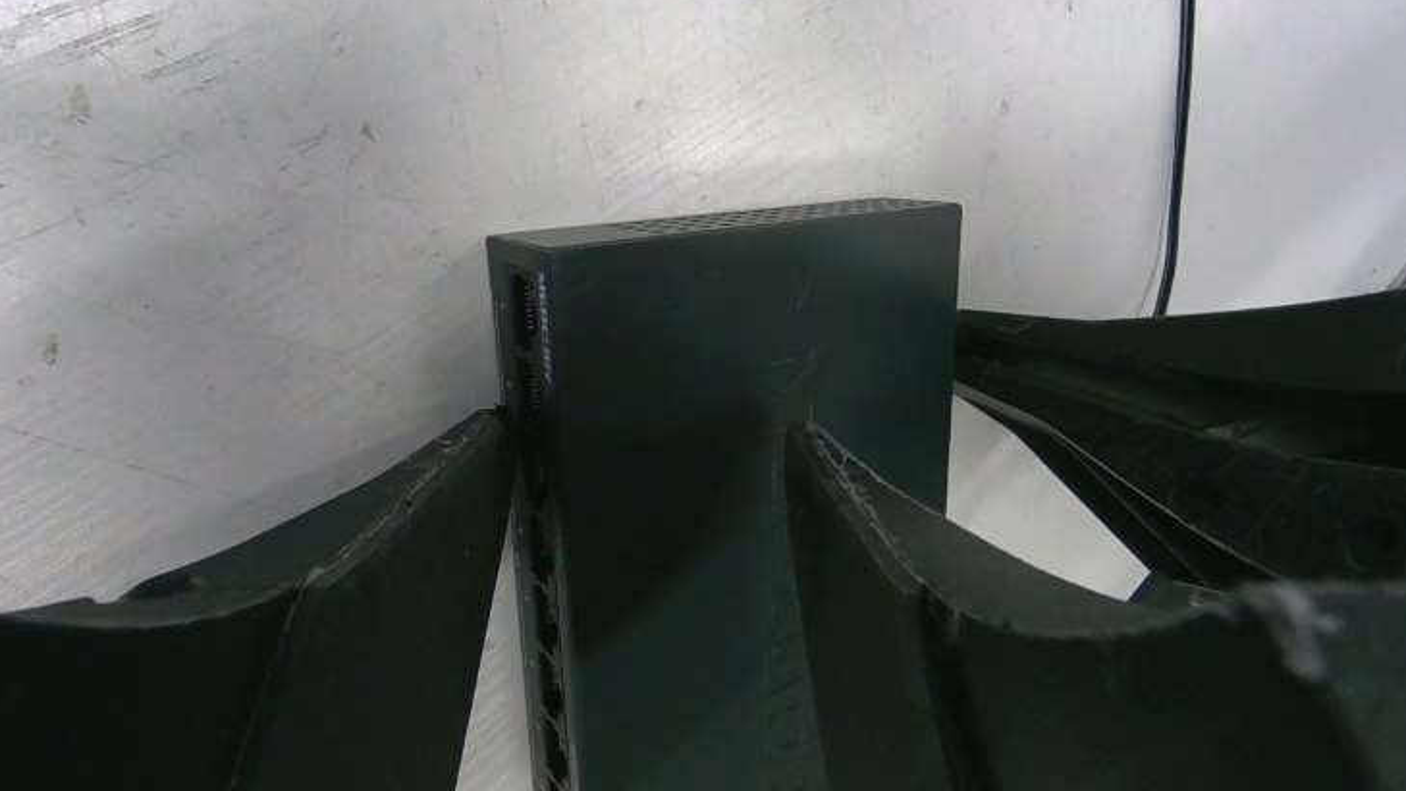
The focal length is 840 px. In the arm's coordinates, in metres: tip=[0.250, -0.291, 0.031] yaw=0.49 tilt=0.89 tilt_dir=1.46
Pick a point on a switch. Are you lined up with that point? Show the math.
Switch: pixel (737, 350)
Where the gripper would land if lowered vertically: (645, 433)
Error right in the picture ≈ 0.016 m
Error up in the picture ≈ 0.014 m
Picture right, in the arm's axes = (cos(yaw), sin(yaw)) = (cos(0.49), sin(0.49)) = (0.882, 0.471)
Picture up, in the arm's axes = (-sin(yaw), cos(yaw)) = (-0.471, 0.882)
Move = error right × picture right + error up × picture up = 0.016 × (0.882, 0.471) + 0.014 × (-0.471, 0.882) = (0.008, 0.020) m
New position = tip + move = (0.250, -0.291) + (0.008, 0.020) = (0.258, -0.271) m
Distance to move = √(0.008² + 0.020²) = 0.022 m
Lined up (within 0.02 m)? 0.022 ≥ 0.02, so no
